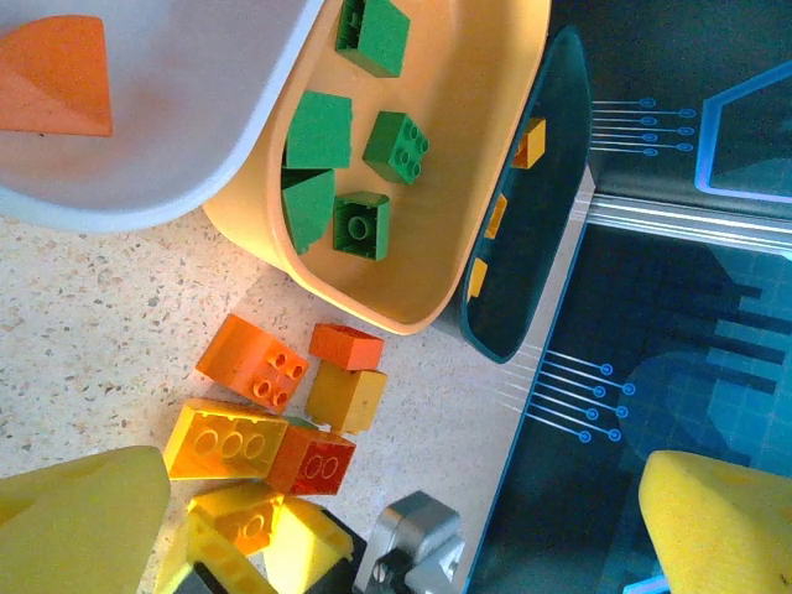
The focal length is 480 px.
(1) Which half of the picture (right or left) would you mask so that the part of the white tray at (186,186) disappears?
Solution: Left
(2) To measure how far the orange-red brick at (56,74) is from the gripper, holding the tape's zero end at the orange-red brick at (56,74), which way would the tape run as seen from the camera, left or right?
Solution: Right
